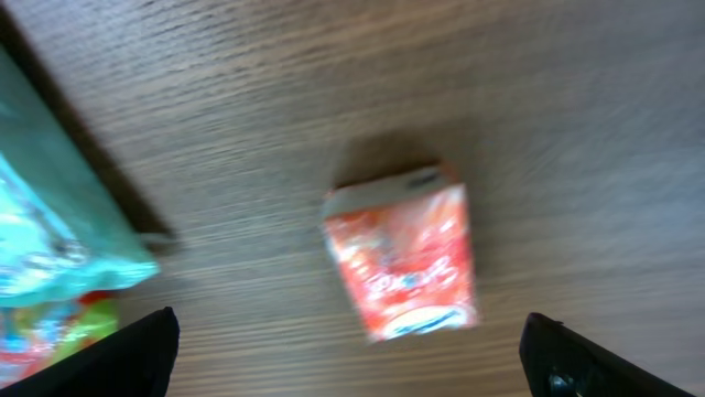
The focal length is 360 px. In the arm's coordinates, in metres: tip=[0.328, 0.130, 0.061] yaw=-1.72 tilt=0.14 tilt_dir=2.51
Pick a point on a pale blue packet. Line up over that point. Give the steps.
Pale blue packet: at (74, 253)
Where the gripper would land: (357, 229)
Gap right in the picture ≈ -0.121 m
Gap up in the picture ≈ -0.020 m
Picture right, in the arm's axes = (cos(yaw), sin(yaw)) = (cos(-1.72), sin(-1.72)) = (-0.149, -0.989)
Picture up, in the arm's axes = (-sin(yaw), cos(yaw)) = (0.989, -0.149)
Move = gap right · picture right + gap up · picture up = -0.121 · (-0.149, -0.989) + (-0.020) · (0.989, -0.149) = (-0.002, 0.123) m
Target = tip + move = (0.328, 0.130) + (-0.002, 0.123) = (0.326, 0.253) m
Distance to move = √((-0.002)² + 0.123²) = 0.123 m
Lined up to begin with (within 0.02 m)? 0.123 ≥ 0.02, so no
